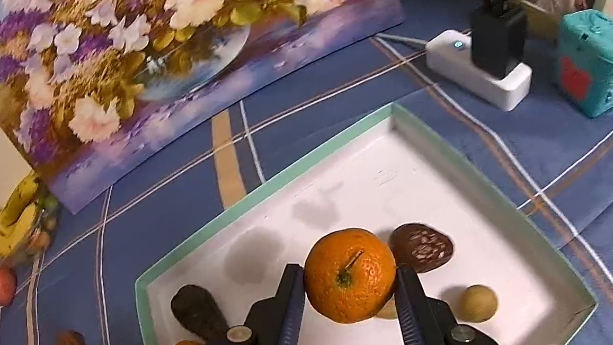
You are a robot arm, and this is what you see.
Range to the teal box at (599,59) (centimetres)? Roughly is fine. About 21 cm.
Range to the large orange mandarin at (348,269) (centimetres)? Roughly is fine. About 11 cm.
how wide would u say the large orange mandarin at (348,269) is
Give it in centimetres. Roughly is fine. Approximately 3 cm.
